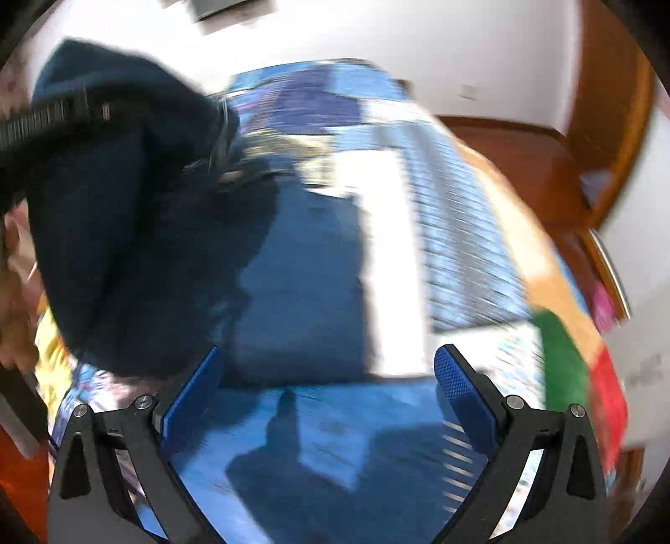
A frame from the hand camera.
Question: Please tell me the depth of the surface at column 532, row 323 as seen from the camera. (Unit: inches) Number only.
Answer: 6.1

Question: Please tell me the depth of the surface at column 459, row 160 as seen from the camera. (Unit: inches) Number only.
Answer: 11.2

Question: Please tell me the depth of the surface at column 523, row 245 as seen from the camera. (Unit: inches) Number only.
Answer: 8.0

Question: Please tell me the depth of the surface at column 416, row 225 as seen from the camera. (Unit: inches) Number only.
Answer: 9.3

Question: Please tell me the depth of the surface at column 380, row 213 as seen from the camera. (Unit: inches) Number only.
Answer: 10.1

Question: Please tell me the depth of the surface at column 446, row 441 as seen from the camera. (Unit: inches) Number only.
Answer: 4.8

